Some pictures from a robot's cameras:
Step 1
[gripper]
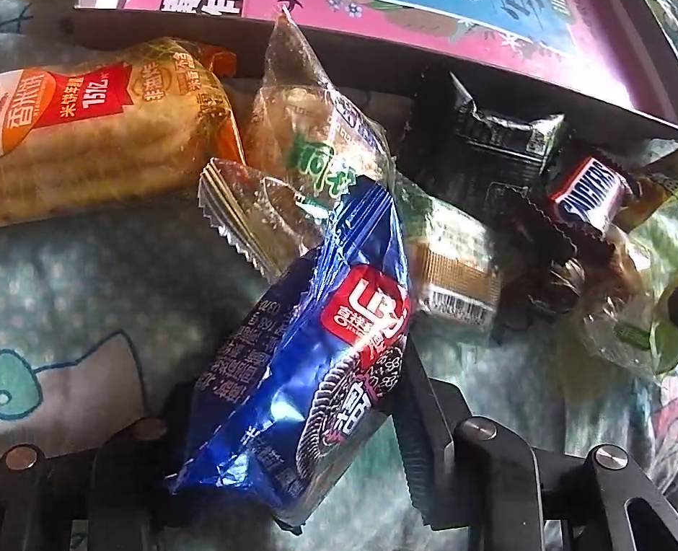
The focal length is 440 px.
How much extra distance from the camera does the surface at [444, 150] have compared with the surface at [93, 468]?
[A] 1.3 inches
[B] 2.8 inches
[B]
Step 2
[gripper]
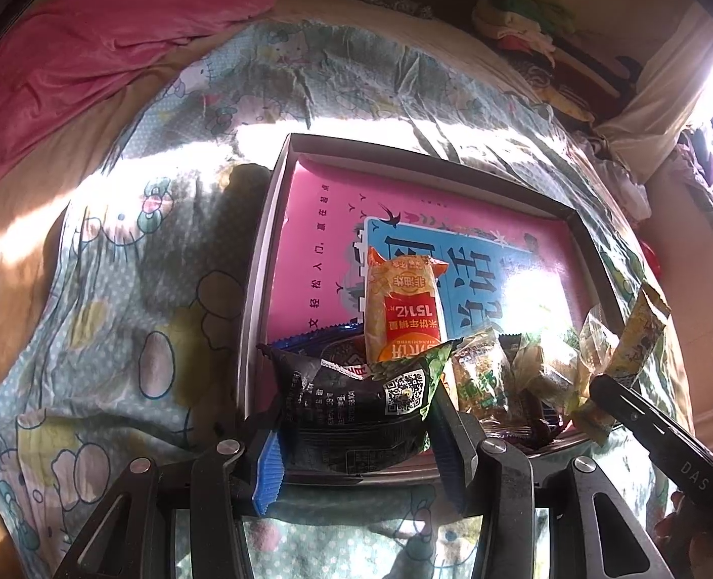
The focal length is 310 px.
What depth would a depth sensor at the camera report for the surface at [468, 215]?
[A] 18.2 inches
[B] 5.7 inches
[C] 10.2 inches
[C]
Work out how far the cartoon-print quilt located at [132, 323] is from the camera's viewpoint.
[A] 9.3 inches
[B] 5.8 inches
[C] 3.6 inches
[B]
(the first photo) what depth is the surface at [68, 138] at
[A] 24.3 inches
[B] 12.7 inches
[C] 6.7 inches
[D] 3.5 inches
[D]
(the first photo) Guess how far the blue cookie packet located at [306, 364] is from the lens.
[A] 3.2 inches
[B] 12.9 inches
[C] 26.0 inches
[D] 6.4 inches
[A]
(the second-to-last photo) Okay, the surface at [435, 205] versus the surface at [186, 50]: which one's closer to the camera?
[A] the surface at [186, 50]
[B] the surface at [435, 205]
[A]
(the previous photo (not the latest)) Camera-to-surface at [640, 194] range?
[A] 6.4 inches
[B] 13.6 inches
[A]
